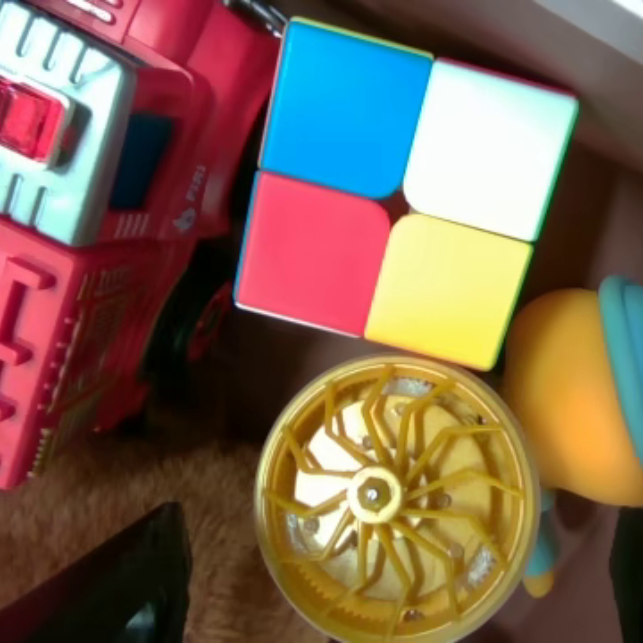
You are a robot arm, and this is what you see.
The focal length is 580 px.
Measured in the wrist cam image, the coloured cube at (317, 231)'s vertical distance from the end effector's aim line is 4.3 centimeters up.
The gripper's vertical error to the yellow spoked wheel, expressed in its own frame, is 0.4 centimeters up.
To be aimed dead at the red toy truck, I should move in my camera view up.
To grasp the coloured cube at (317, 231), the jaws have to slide left.
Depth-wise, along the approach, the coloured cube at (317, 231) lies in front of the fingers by 2.6 centimeters.
